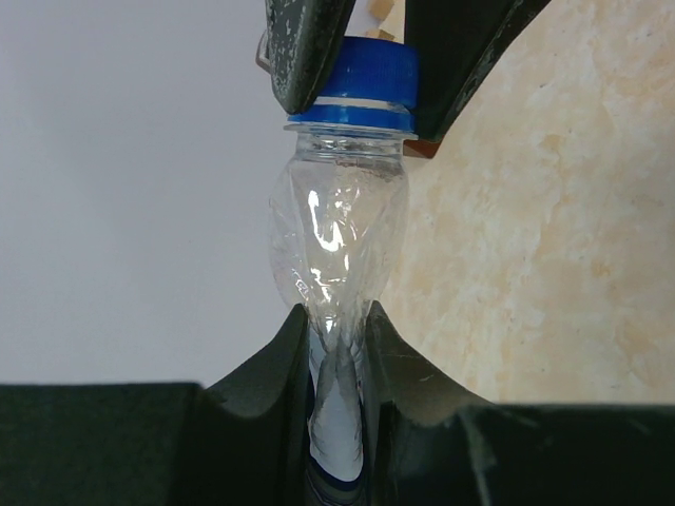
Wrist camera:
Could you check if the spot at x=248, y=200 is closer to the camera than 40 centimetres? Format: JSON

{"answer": false}

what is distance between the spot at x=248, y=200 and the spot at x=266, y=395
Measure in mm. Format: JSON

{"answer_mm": 635}

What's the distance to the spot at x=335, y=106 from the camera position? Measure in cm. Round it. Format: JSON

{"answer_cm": 10}

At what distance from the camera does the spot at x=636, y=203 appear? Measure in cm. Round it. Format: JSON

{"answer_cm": 27}

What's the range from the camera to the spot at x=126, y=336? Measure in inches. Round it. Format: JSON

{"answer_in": 25}

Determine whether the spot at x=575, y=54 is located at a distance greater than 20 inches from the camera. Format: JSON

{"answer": false}

